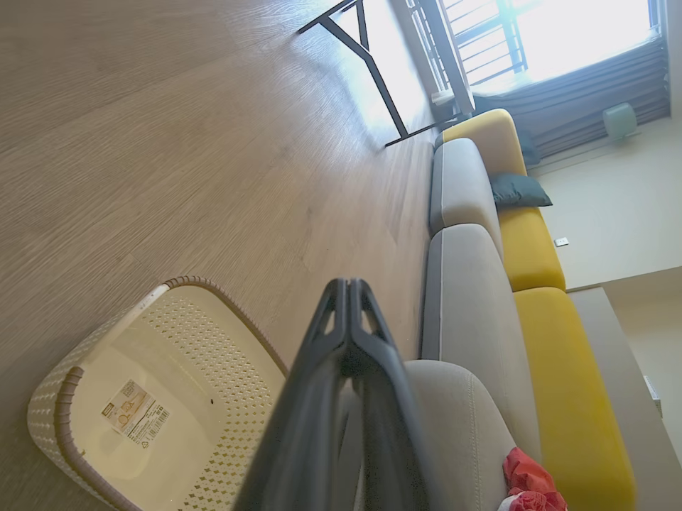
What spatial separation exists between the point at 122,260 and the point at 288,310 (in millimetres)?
366

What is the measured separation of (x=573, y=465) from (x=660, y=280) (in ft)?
5.11

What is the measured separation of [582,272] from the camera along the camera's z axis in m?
2.30

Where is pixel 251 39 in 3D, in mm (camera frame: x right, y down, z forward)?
(-258, -620, 980)

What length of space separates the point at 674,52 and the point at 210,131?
3968 millimetres

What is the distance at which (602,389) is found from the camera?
1.46 meters

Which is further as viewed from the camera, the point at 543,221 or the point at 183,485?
the point at 543,221

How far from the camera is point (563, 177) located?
10.335 feet

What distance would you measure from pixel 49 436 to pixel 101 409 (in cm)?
13.5

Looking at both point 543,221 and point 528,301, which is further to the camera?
point 543,221

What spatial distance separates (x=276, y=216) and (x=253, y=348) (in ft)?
1.39

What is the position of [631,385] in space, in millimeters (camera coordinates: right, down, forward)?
(1489, 674, 1694)

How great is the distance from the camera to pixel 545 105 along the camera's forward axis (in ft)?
10.59

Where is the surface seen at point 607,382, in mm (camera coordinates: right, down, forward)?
(1403, 677, 1756)

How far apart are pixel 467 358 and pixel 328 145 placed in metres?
0.90

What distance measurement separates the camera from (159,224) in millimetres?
596

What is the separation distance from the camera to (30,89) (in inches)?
18.94

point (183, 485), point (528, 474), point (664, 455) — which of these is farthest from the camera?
point (664, 455)

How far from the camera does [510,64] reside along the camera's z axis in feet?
11.09

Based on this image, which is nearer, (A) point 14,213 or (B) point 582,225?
(A) point 14,213

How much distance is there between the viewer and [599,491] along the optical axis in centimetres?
119.0

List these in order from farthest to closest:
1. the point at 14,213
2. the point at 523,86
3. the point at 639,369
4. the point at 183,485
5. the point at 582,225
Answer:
1. the point at 523,86
2. the point at 582,225
3. the point at 639,369
4. the point at 183,485
5. the point at 14,213

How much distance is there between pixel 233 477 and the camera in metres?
0.49
